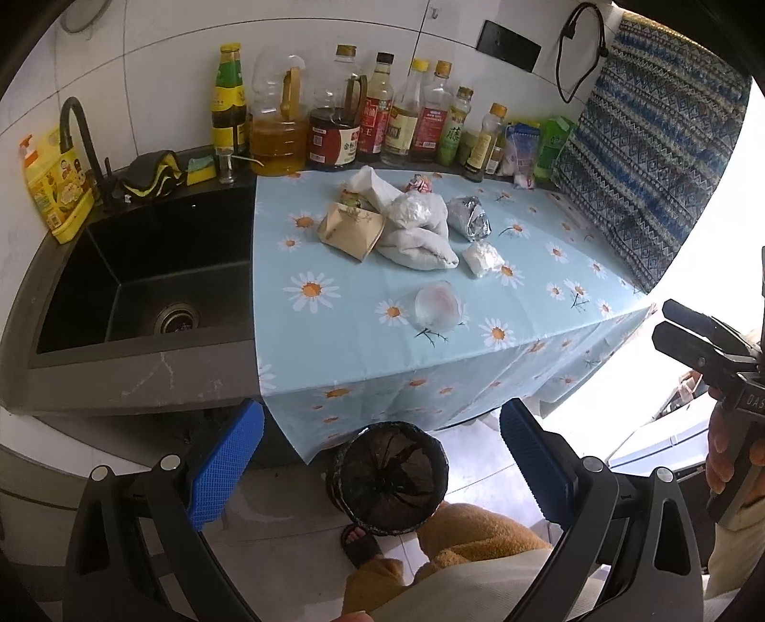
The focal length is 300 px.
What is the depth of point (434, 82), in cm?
45.8
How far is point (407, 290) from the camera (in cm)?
38.3
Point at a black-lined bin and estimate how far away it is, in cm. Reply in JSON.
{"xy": [387, 478], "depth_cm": 66.2}
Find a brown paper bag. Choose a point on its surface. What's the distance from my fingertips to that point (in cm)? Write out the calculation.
Where the fingertips would meet: at (383, 396), depth ≈ 13.1 cm
Brown paper bag: at (351, 229), depth ≈ 37.3 cm
Forward = object depth − fingertip depth = 37.3 − 13.1 = 24.2 cm
Right of the fingertips ≈ -4.2 cm
Down from the fingertips ≈ -15.2 cm
Distance = √(forward² + right² + down²) = √(24.2² + (-4.2)² + (-15.2)²) = 28.9 cm
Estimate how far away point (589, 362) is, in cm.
70.2
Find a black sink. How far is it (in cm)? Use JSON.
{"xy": [143, 283], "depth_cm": 50.8}
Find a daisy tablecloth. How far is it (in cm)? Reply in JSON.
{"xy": [334, 335], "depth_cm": 32.6}
